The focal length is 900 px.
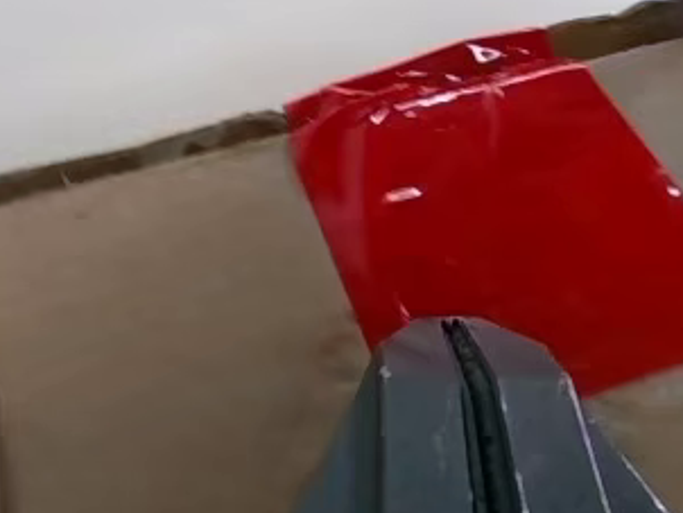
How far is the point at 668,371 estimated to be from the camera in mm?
102

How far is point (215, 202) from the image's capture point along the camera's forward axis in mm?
124

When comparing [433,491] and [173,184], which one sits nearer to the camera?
[433,491]

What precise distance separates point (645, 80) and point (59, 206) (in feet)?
0.287

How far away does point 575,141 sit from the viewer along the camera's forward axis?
126 millimetres

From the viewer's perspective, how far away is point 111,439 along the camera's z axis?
10.2 centimetres

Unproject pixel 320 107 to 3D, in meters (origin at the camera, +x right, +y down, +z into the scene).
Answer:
(-0.003, -0.022, 0.134)

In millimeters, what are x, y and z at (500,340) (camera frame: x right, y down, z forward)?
(15, 8, 83)

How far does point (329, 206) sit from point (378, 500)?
64mm

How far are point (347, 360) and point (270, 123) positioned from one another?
0.044 meters

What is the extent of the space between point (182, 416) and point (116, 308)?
0.019 meters

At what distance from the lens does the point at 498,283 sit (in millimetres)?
111

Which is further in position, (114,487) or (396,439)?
(114,487)

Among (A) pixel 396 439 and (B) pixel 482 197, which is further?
(B) pixel 482 197

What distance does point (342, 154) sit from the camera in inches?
5.00

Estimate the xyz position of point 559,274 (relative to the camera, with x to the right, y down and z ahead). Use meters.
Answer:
(0.027, 0.002, 0.111)

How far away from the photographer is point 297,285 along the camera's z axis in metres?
0.113

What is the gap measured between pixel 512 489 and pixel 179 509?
46 millimetres

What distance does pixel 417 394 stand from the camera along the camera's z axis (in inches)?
2.78

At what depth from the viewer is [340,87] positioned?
0.137 m

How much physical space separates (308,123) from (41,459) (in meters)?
0.061
